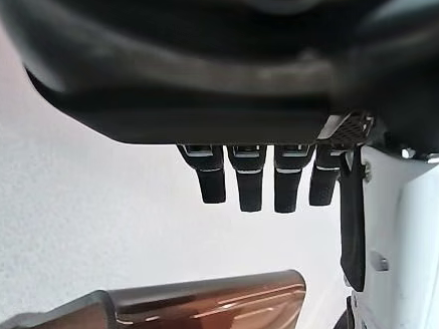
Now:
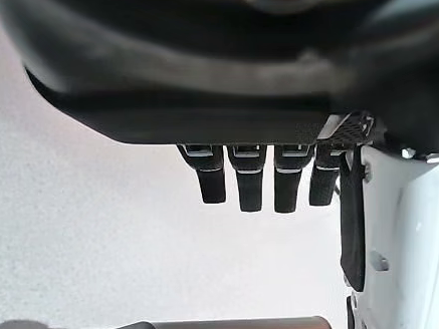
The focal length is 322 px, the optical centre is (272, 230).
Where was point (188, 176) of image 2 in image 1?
hidden
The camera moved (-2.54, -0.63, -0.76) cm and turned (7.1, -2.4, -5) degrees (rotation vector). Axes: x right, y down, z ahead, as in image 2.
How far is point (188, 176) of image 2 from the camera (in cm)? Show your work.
Same point in image 1: hidden, so can't triangulate
Estimated depth ≈ 81.5 cm
